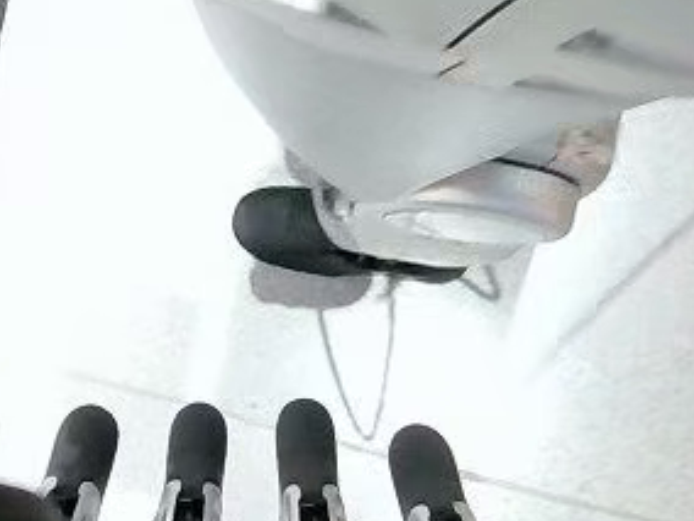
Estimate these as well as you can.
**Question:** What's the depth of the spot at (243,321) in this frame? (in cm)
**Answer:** 60.9cm, roughly.

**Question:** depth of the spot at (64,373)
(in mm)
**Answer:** Approximately 598mm.

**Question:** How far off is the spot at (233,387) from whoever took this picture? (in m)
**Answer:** Roughly 0.605m.

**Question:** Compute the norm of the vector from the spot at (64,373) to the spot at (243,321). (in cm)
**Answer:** Somewhere around 15.2cm.

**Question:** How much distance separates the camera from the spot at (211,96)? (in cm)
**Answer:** The spot at (211,96) sits about 61.8cm away.

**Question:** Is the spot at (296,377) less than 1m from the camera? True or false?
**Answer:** True

